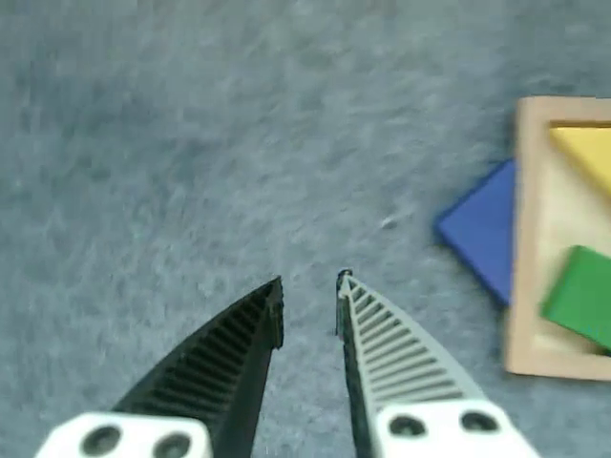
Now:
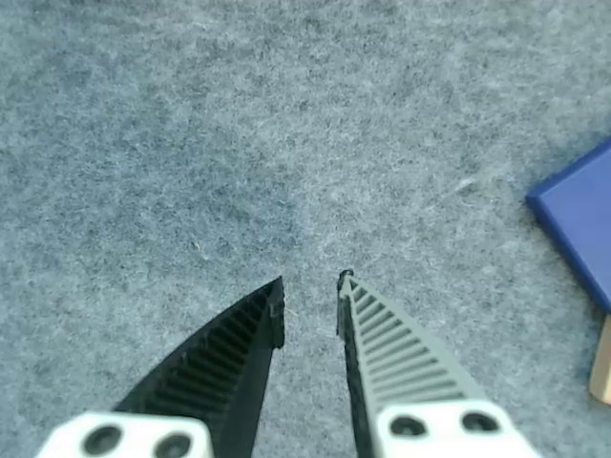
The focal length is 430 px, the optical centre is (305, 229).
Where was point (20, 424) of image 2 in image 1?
hidden
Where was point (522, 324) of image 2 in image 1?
[444, 320]
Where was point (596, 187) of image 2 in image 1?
[477, 216]
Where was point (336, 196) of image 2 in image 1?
[298, 239]
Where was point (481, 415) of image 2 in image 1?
on the gripper
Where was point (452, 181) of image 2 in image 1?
[379, 220]
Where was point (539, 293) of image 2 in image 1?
[453, 296]
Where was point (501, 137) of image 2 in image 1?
[410, 186]
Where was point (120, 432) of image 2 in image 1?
on the gripper
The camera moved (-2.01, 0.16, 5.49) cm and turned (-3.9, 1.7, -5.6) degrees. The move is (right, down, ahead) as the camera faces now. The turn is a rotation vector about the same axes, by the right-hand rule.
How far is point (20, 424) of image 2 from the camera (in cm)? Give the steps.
In image 1: hidden, so can't triangulate
Depth by eye ≈ 16.7 cm
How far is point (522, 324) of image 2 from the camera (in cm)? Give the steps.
In image 1: (444, 320)
Lens distortion: small
With the camera's turn undone = (444, 320) rotated by (3.9, -1.7, 5.6) degrees = (420, 301)
Disparity in x = 420 - 522 = -102 px
Pixels from centre = 420 - 305 = 115 px
Depth = (focal length × move right - pixels from centre × move ahead) / disparity = (430 × (-2.01) - 115 × 5.49) / (-102) = (-864.3 - 631.35) / (-102) = -1495.65 / (-102) = 14.7 cm
